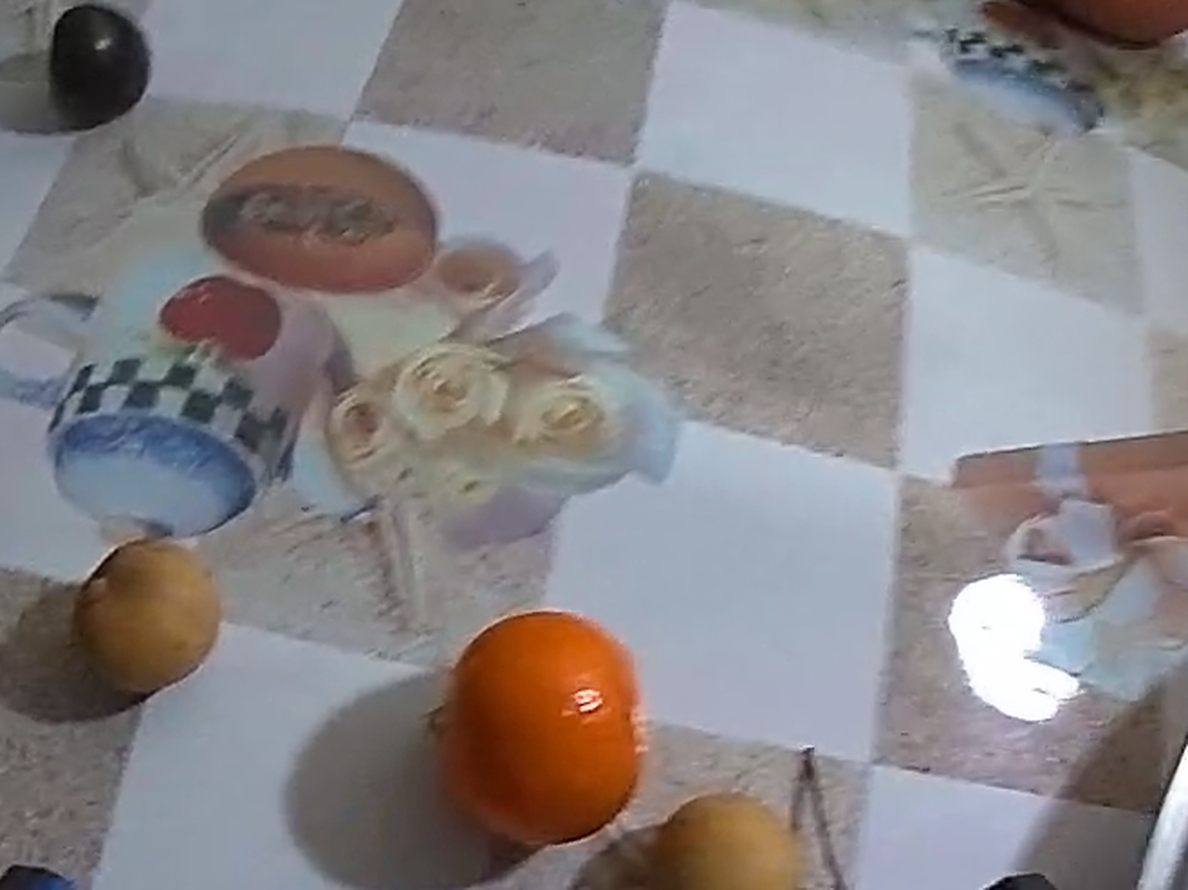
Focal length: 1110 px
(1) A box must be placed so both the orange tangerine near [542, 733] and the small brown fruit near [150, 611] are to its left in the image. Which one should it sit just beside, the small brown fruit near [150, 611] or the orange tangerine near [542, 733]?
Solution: the orange tangerine
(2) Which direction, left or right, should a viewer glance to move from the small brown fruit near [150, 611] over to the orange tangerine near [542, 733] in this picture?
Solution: right
